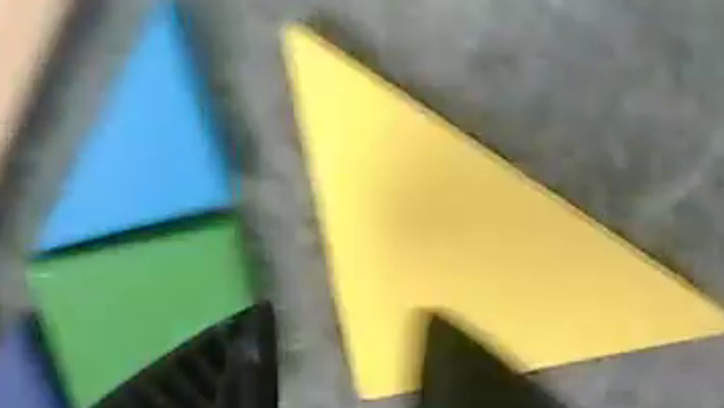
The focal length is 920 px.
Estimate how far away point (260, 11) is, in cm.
15.1
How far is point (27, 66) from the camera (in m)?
0.142
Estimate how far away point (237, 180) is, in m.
0.159
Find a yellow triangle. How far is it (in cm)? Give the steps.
Location: (431, 221)
Opposite edges: (364, 397), (516, 169)
Span in the image = √((516 - 364)² + (397 - 169)²) = 274 px
Actual span ≈ 4.9 cm
Distance = focal length × actual span / span in the image = 920 × 4.9 / 274 = 16.5 cm
